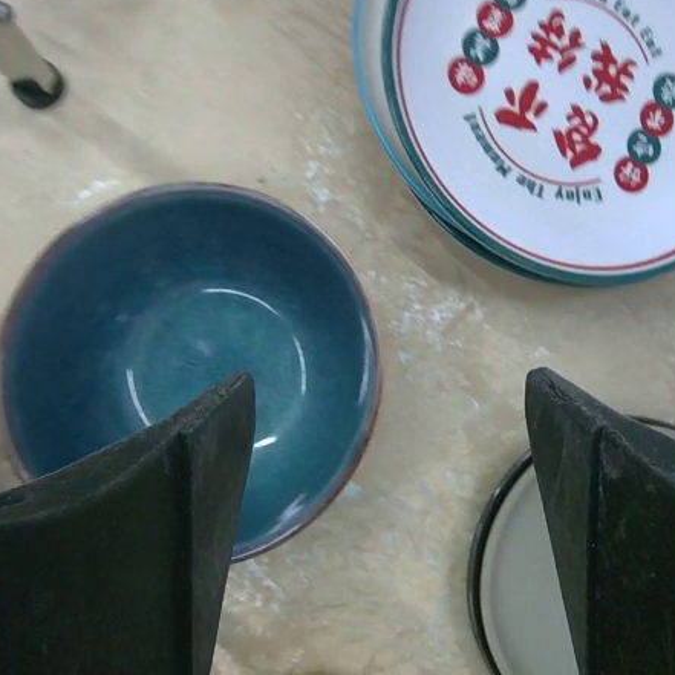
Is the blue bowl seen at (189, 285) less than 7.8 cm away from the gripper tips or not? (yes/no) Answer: No.
